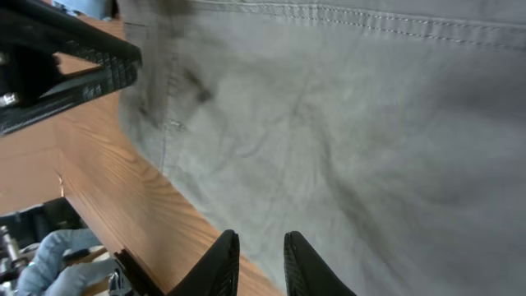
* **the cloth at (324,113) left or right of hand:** right
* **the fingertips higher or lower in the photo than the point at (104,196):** lower
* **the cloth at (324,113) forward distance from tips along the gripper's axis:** 110 mm
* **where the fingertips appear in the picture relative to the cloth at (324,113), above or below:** below
